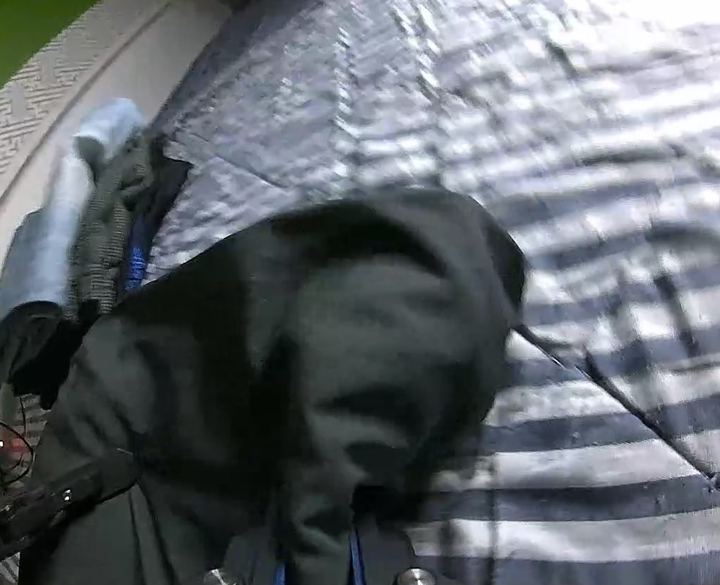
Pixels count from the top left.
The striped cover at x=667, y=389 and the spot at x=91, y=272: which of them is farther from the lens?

the spot at x=91, y=272

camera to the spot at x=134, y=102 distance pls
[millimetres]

approx. 986 millimetres

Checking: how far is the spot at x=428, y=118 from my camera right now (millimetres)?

approx. 239 millimetres

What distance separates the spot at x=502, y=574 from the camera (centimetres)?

approx. 10 centimetres

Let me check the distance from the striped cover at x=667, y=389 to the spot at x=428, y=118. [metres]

approx. 0.19 metres

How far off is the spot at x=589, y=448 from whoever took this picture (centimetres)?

approx. 11 centimetres

